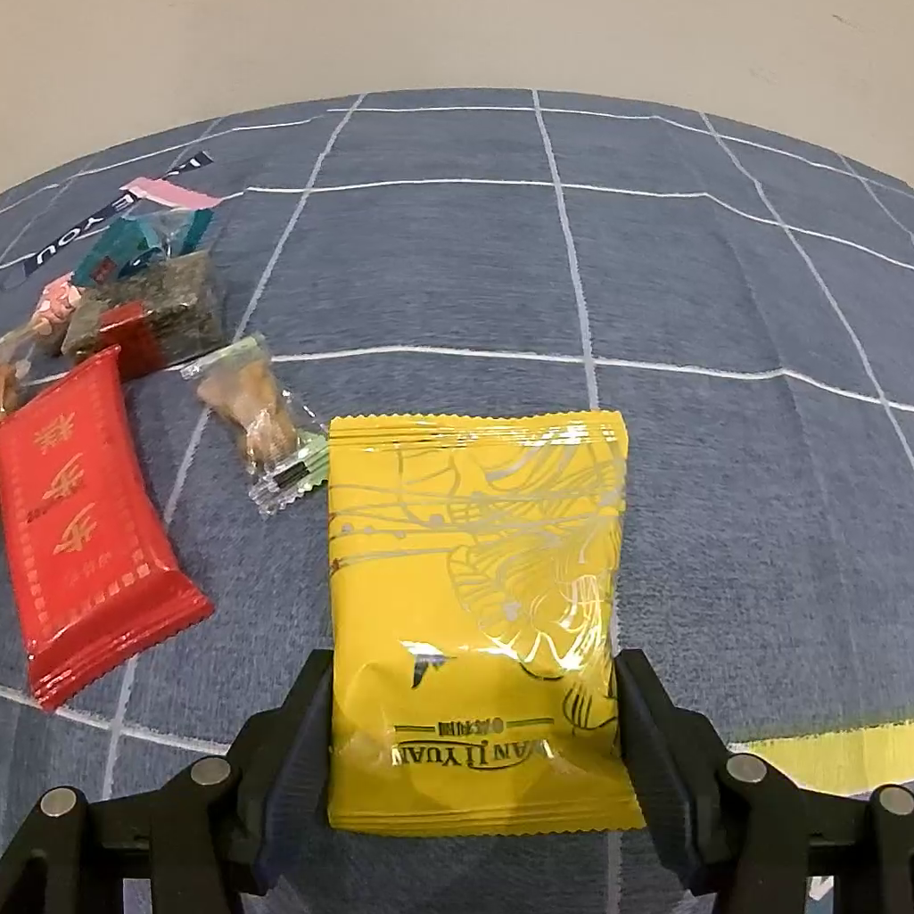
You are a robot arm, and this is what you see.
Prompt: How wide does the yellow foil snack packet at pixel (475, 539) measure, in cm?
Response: 5.7

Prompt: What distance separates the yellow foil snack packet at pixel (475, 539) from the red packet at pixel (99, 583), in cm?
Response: 10.1

